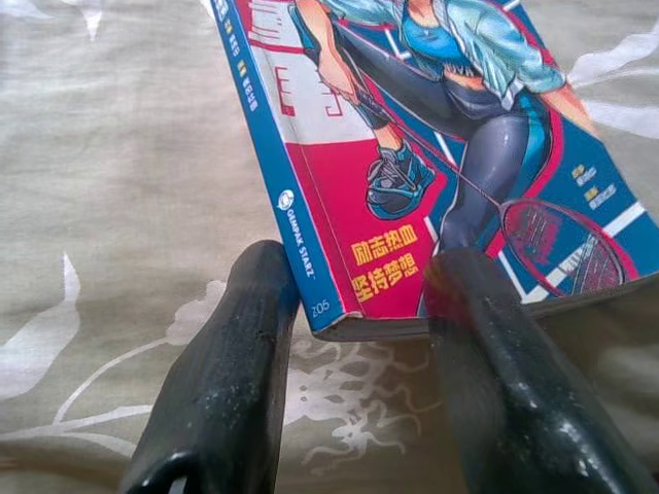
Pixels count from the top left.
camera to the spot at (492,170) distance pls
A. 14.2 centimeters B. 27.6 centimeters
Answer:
A. 14.2 centimeters
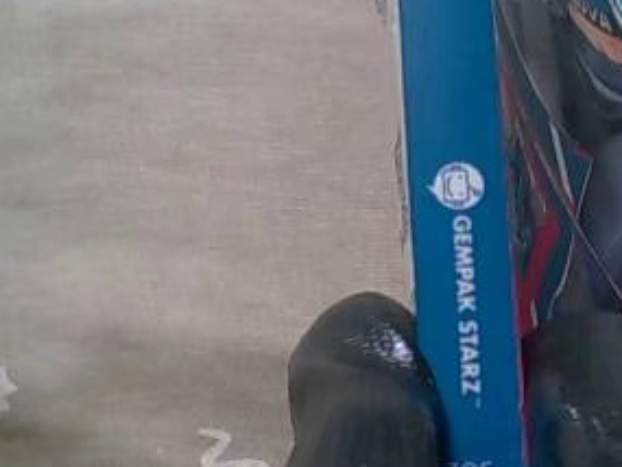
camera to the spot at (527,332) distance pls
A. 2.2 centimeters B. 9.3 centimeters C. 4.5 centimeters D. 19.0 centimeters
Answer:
B. 9.3 centimeters
